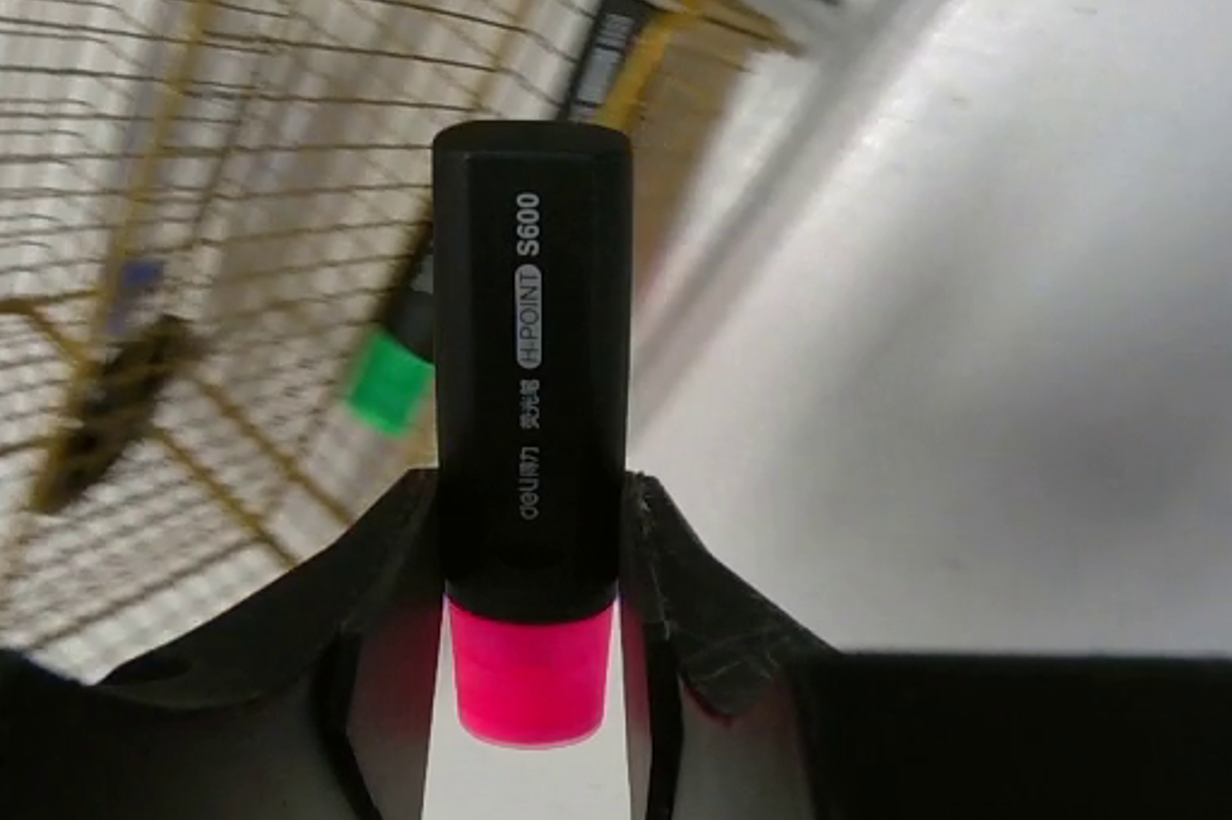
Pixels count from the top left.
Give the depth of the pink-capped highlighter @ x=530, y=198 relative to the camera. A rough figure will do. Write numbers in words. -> One hundred thirteen millimetres
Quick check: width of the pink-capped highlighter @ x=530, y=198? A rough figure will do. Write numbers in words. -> Twenty-six millimetres
